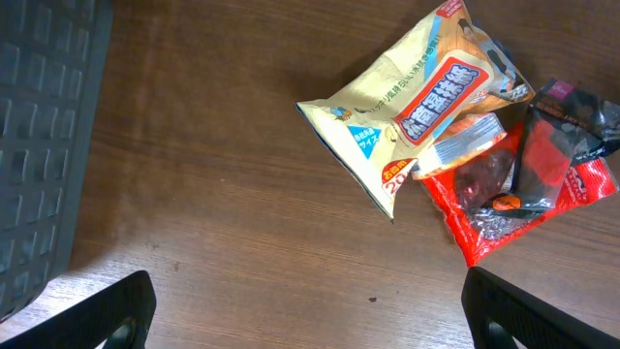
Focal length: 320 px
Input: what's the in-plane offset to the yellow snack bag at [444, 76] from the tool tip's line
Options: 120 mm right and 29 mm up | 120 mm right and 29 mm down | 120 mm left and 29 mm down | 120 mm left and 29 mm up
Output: 120 mm right and 29 mm up
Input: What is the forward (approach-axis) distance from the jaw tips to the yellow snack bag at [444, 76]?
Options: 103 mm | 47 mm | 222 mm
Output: 222 mm
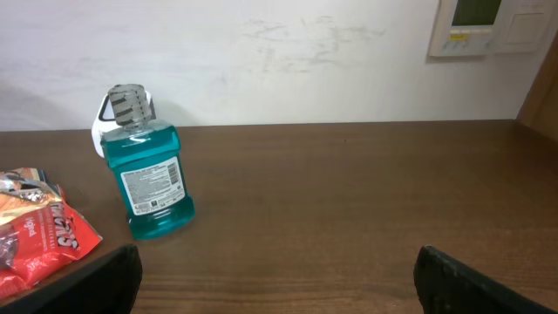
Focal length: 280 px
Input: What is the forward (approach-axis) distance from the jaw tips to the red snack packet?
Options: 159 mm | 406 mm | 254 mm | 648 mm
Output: 159 mm
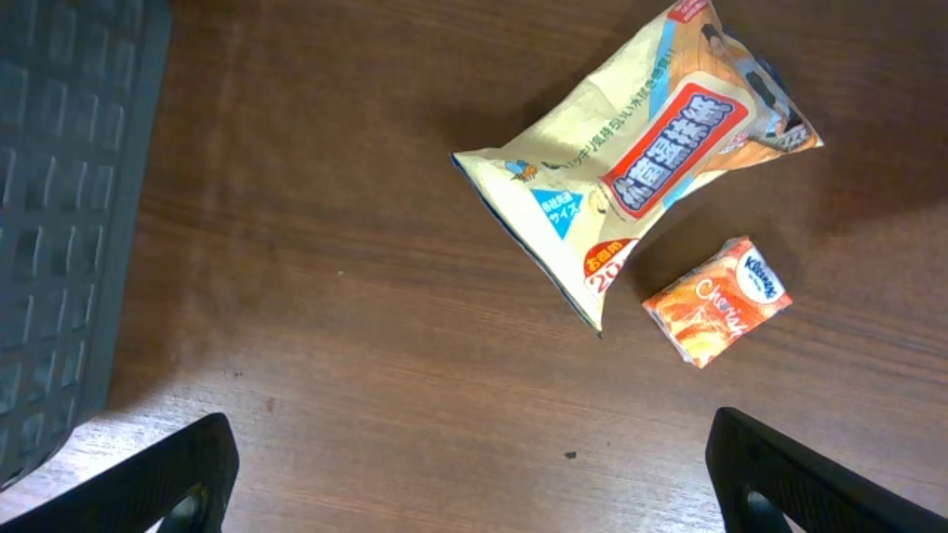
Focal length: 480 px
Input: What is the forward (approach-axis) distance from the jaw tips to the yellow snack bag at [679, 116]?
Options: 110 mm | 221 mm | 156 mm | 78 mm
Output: 221 mm
